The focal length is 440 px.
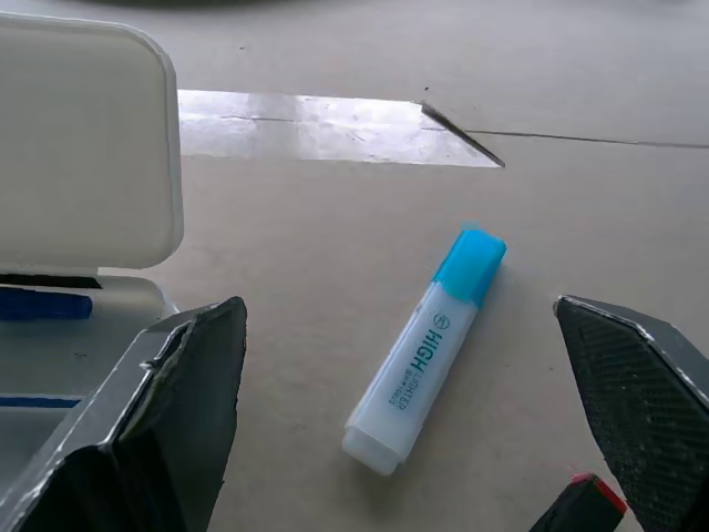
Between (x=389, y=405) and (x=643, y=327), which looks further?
(x=389, y=405)

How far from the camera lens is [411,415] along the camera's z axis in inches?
5.53

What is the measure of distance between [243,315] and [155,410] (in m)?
0.04

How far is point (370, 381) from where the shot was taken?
5.85 inches

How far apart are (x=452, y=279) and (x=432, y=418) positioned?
54 millimetres

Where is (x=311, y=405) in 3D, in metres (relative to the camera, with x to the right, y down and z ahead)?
(-0.012, 0.046, 0.143)

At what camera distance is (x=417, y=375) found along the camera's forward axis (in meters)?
0.15

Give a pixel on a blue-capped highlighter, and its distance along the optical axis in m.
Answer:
(425, 350), 0.152 m

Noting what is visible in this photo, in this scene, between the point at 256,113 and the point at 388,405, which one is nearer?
the point at 388,405

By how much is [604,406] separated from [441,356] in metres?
0.07

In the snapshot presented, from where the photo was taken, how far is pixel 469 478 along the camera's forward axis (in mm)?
131

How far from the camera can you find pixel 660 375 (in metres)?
0.07

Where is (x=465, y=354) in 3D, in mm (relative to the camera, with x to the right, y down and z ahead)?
(42, 31, 156)

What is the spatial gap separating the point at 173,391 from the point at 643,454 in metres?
0.07

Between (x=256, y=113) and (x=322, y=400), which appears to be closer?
(x=322, y=400)

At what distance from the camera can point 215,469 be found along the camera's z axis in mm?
77

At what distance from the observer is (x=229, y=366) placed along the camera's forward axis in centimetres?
8.9

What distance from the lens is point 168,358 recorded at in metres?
0.07
